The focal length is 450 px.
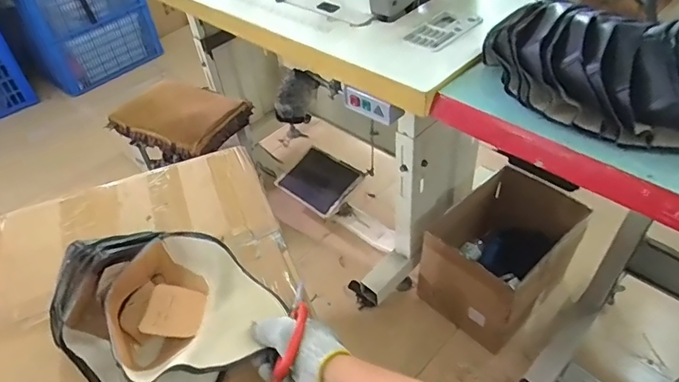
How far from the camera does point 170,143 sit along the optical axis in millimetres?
1157

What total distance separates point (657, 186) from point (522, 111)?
18.3 cm

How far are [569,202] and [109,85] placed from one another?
2201 millimetres

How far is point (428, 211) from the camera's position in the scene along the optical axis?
45.67 inches

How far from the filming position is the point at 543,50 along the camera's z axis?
591 millimetres

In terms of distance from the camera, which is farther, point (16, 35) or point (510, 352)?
point (16, 35)

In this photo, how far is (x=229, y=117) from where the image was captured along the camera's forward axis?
1190 mm

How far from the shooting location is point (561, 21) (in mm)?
619

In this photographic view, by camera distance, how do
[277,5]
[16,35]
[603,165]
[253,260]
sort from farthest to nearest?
[16,35]
[277,5]
[253,260]
[603,165]

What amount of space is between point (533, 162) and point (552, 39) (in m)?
0.161

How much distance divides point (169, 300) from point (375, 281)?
2.409ft

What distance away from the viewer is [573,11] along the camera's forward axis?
2.014ft

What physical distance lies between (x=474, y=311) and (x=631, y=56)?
74.8cm

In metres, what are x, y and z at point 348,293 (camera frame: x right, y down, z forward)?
(0.022, 0.291, 1.296)

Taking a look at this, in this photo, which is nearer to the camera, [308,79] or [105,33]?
[308,79]

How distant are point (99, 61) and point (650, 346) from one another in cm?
241.1

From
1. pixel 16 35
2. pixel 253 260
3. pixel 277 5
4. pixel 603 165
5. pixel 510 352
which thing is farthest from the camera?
pixel 16 35

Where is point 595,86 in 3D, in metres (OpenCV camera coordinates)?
(0.302, -0.124, 0.547)

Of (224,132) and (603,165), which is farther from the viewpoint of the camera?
(224,132)

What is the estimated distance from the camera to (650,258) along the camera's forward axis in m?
1.040

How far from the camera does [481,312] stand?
1.127m

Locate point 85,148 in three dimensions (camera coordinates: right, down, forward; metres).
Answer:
(-1.184, -0.195, 2.053)

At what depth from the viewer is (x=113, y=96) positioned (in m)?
2.249
